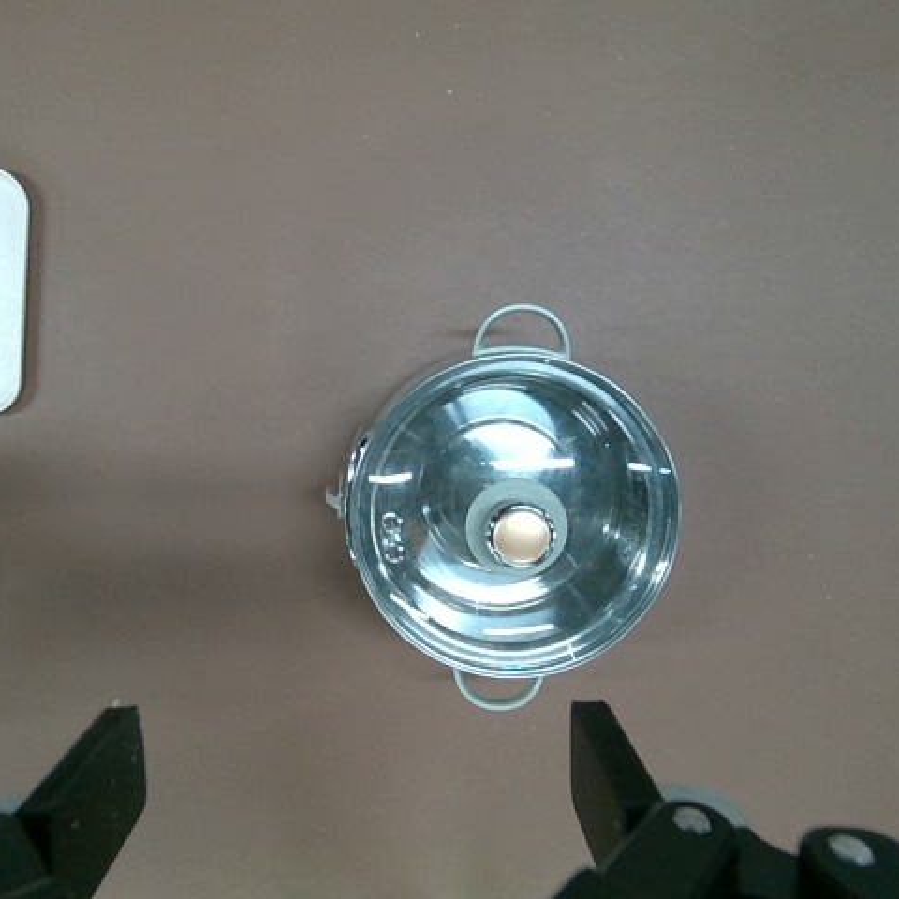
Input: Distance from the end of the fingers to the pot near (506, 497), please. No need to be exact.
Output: The fingertips are 34 cm from the pot near (506, 497).
